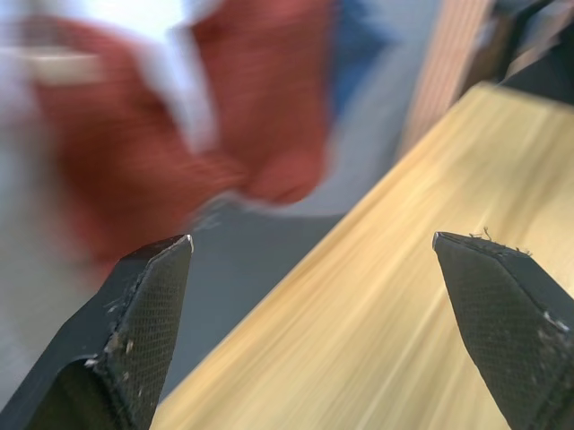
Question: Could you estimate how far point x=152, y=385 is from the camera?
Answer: 7.0 centimetres

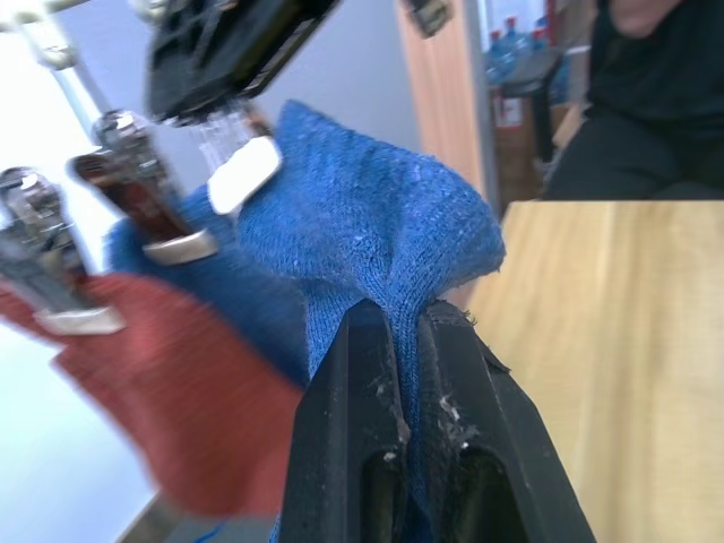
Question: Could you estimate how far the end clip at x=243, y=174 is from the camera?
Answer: 12.2 centimetres

